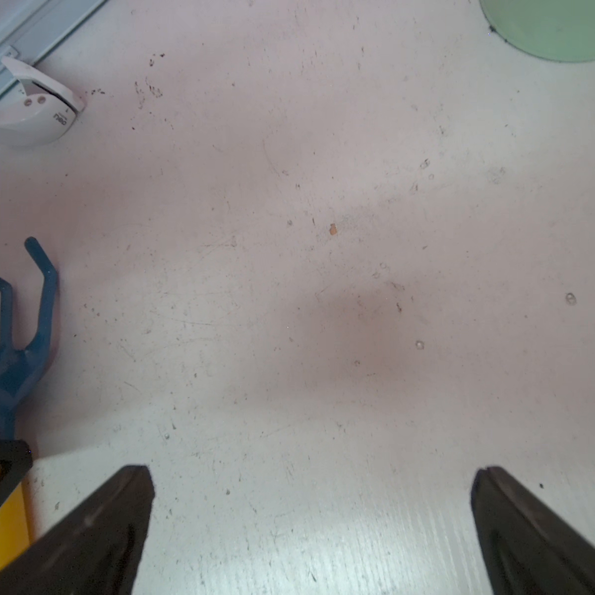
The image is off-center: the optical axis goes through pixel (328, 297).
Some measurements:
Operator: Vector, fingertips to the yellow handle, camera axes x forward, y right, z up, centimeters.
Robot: (8.2, -16.9, -7.2)
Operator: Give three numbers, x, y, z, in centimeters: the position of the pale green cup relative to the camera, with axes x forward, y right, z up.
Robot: (17.9, 13.1, 13.4)
